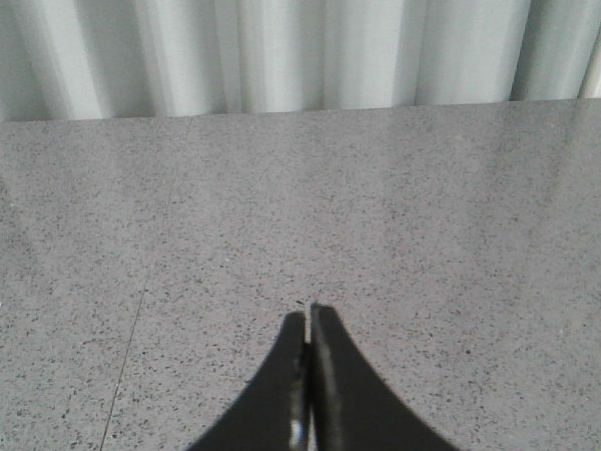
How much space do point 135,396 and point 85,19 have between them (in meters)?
0.464

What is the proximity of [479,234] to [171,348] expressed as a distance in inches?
11.24

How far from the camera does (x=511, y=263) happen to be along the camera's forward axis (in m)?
0.423

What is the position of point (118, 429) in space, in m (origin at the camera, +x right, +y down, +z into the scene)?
(-0.110, 0.123, 0.306)

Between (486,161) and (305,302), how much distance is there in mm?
300

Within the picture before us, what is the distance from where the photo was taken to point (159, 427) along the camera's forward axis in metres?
0.307

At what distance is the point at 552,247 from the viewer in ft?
1.442

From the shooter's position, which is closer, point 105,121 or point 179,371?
point 179,371

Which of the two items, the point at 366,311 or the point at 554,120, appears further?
the point at 554,120

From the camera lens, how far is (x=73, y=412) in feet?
1.034

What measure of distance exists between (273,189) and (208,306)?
171 millimetres

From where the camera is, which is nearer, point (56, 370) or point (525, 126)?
point (56, 370)

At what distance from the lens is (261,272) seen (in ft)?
1.364

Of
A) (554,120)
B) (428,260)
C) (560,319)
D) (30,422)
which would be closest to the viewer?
(30,422)

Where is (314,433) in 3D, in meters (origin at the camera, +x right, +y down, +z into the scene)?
(0.003, 0.039, 0.095)

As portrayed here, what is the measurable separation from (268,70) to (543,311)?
439 millimetres

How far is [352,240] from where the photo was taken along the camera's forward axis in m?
0.449

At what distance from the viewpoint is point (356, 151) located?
0.581 meters

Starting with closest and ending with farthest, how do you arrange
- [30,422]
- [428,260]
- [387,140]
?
[30,422] → [428,260] → [387,140]

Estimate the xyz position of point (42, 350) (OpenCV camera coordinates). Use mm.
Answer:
(-182, 88, 354)

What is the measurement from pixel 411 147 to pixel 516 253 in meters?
0.202

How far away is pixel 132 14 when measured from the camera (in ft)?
2.031

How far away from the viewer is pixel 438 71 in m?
0.677
